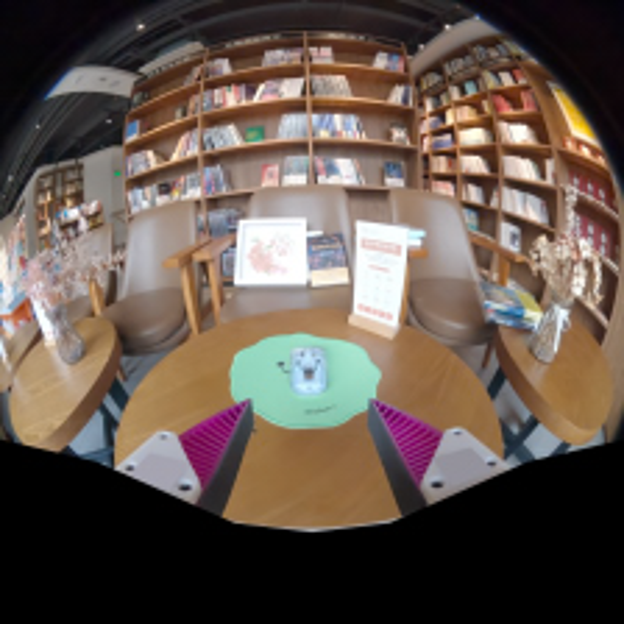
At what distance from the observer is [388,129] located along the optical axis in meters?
1.68

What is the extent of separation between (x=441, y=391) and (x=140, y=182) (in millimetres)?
2751

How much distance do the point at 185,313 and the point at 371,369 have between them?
75.1cm

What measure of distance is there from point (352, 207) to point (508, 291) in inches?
68.83

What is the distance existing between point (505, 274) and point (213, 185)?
2.10m

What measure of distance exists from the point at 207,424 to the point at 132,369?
4.779 feet

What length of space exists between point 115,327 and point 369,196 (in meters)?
2.13

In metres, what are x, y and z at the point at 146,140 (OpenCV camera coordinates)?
(-1.554, -1.593, 1.390)

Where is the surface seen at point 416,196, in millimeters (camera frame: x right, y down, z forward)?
(508, -560, 1019)

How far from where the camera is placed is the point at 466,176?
2248 mm

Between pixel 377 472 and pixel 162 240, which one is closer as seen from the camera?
pixel 377 472

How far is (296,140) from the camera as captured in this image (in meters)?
1.50

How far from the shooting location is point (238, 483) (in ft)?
0.73

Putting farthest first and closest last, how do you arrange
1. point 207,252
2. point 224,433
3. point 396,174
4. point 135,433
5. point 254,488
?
point 396,174 > point 207,252 > point 135,433 > point 254,488 > point 224,433

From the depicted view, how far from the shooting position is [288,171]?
165.5cm

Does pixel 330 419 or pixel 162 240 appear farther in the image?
pixel 162 240

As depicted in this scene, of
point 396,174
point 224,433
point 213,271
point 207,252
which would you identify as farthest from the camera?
point 396,174

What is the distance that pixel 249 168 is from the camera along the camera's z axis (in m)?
1.83

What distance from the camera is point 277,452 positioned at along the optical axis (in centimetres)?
26.5

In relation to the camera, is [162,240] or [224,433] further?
[162,240]

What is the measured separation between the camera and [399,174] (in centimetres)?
175.6

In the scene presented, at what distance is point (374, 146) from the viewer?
1.65 m

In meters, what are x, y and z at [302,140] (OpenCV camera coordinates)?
(-0.076, -1.282, 1.506)
